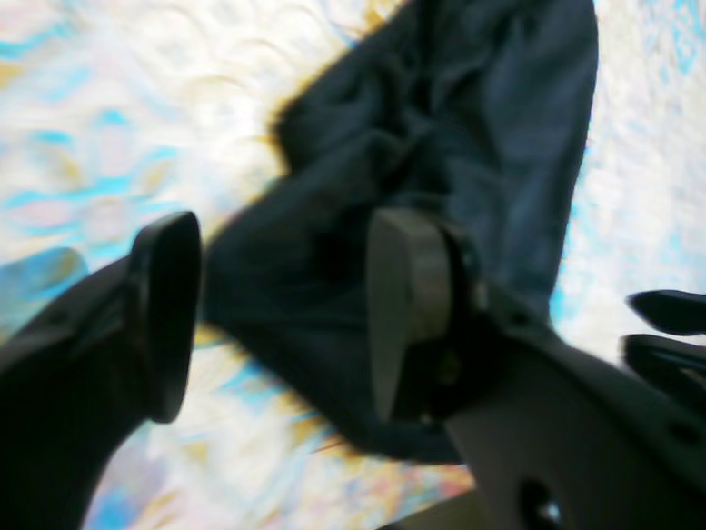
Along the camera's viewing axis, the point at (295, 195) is 8 inches out.
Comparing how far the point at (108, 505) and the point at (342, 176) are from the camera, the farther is the point at (342, 176).
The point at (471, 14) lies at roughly 11 inches from the camera.
